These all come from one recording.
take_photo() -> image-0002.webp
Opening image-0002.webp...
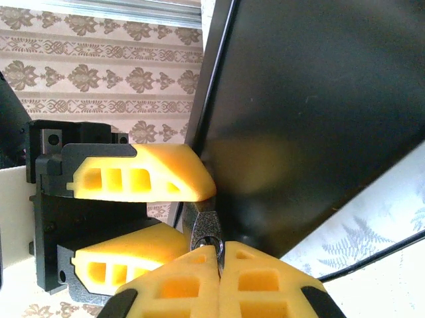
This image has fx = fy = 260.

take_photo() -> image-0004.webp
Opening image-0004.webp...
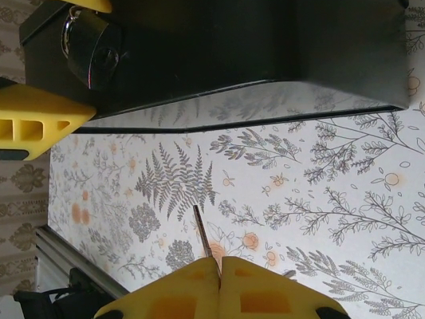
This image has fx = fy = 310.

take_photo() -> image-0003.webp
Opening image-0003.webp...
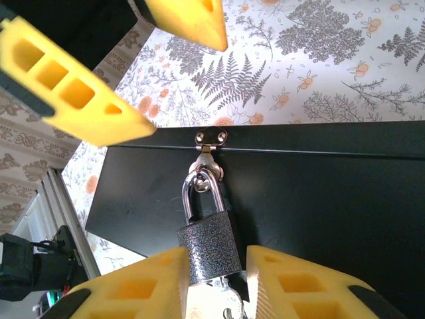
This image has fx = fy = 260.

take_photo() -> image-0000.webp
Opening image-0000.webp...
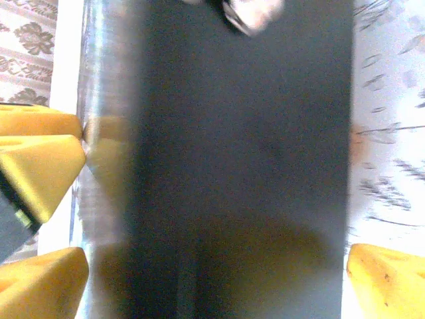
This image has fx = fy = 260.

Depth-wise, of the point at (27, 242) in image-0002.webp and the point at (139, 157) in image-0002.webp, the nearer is the point at (139, 157) in image-0002.webp.
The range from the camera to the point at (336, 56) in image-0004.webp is 116 mm.
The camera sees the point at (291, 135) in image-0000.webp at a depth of 139 mm.
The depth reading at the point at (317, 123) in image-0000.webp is 141 mm.
